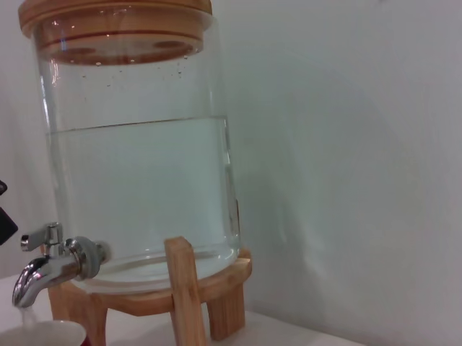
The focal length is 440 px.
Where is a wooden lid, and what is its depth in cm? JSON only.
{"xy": [39, 12], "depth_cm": 30.8}
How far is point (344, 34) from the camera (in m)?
0.392
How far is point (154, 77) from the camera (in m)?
0.324
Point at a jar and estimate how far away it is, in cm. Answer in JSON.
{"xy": [131, 68], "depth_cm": 31.8}
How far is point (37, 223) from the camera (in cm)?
88.4
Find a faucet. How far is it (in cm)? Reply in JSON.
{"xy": [76, 259], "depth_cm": 32.2}
